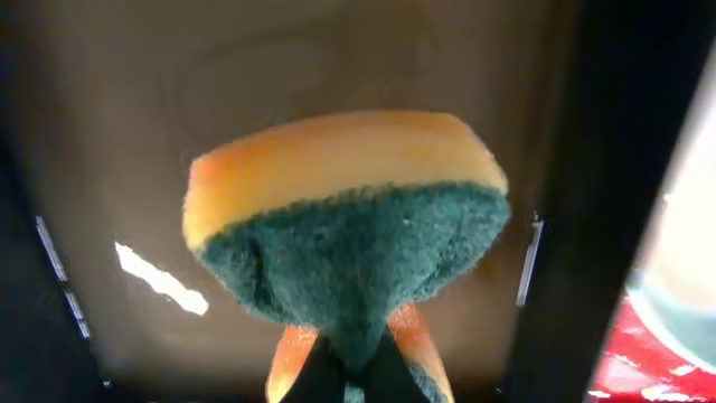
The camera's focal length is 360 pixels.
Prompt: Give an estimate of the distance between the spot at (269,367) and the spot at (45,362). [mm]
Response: approximately 81 mm

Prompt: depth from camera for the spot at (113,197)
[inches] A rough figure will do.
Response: approximately 5 in

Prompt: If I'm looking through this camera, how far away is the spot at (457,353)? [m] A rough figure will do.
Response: approximately 0.15 m

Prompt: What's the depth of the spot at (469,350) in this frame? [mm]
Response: approximately 147 mm

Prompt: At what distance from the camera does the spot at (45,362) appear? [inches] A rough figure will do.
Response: approximately 5 in

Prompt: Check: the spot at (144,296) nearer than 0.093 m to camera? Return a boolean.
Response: false

